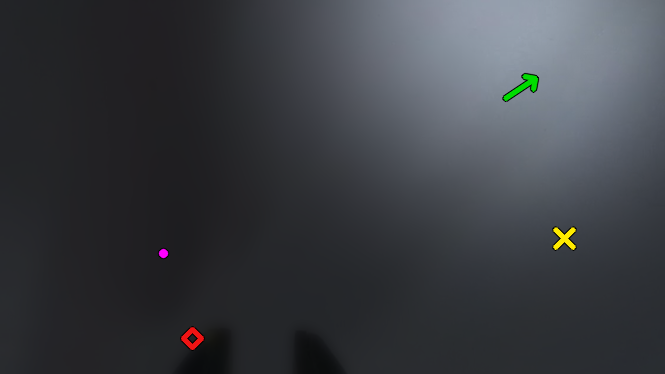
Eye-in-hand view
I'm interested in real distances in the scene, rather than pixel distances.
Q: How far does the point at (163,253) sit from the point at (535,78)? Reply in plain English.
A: I'd say 8.7 cm.
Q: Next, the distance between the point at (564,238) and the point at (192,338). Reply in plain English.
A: My estimate is 9.5 cm.
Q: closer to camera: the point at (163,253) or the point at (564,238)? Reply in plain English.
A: The point at (163,253) is nearer the lens.
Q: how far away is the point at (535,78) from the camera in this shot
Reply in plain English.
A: About 16.6 cm from the camera.
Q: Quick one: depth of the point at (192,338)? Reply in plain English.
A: I'd say 17.8 cm.
